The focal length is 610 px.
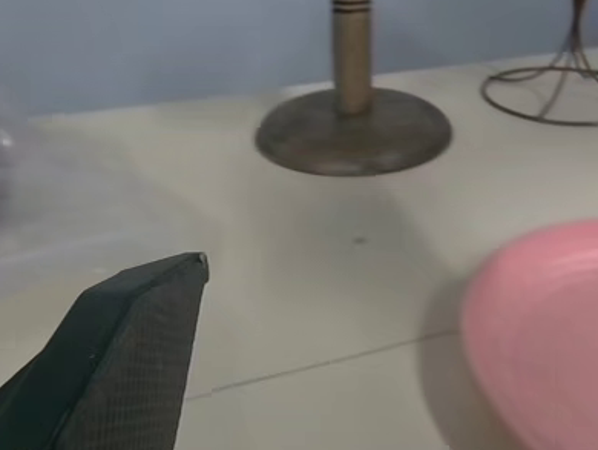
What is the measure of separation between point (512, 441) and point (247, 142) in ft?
1.174

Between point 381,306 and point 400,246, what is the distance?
0.199 feet

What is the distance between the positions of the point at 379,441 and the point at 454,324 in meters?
0.080

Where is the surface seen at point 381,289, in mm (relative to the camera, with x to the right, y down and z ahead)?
(45, 35, 326)

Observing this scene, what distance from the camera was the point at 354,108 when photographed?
522 mm

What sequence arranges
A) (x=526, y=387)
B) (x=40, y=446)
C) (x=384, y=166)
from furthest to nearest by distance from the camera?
(x=384, y=166)
(x=526, y=387)
(x=40, y=446)

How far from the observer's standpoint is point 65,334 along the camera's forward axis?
0.240 feet

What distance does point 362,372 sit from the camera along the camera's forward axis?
0.893 feet

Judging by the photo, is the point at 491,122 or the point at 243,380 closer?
the point at 243,380

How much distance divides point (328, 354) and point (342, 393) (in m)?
0.026

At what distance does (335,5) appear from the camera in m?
0.483

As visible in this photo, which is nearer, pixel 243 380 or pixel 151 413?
pixel 151 413

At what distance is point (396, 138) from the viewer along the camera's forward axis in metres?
0.480

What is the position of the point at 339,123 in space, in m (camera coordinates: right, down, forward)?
(0.035, -0.084, 0.501)

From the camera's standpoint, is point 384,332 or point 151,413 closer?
point 151,413

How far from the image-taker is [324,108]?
530mm

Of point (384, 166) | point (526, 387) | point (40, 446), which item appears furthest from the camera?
point (384, 166)

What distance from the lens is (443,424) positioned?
9.48 inches

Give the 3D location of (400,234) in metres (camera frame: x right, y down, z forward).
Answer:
(0.064, 0.006, 0.375)

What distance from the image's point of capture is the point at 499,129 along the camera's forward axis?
0.510 meters

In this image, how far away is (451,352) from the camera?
0.907 ft

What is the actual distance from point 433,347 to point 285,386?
71 mm

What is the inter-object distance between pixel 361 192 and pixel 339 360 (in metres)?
0.173
